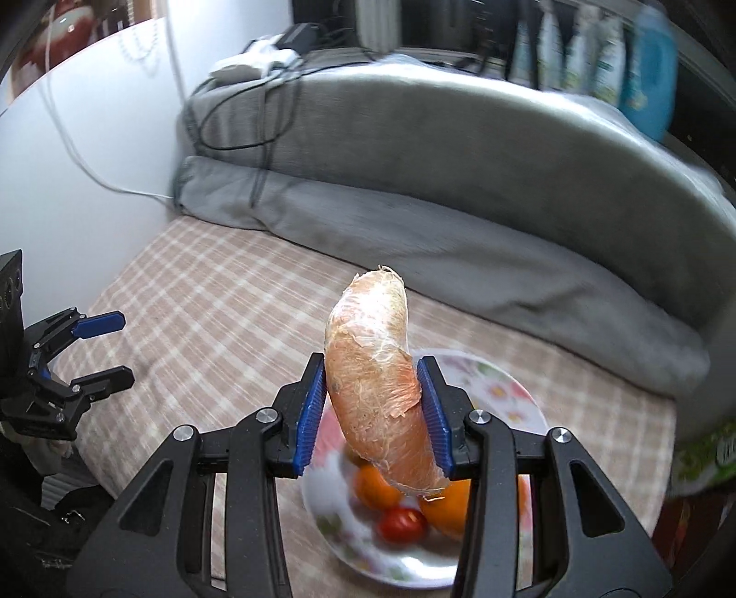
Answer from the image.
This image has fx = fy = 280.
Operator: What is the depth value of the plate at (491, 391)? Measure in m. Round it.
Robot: Approximately 0.19 m.
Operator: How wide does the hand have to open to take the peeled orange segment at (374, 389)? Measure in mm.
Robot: Close to 35 mm.
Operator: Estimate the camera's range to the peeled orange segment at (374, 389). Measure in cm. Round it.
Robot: It's 10 cm away.
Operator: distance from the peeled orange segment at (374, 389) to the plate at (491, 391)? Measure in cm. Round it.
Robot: ~14 cm
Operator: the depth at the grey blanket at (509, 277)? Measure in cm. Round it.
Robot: Its depth is about 24 cm.
